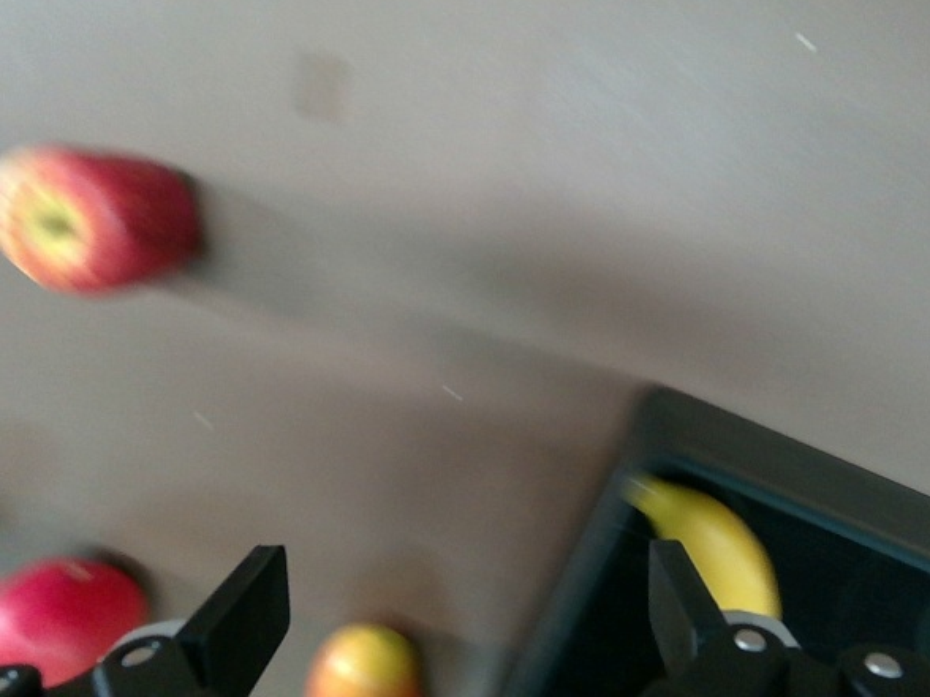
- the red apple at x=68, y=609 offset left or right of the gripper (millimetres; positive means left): +230
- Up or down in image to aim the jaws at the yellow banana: down
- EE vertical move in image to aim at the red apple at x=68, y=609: down
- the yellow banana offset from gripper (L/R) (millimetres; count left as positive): -111
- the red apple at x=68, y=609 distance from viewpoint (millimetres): 330
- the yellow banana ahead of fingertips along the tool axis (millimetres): 110
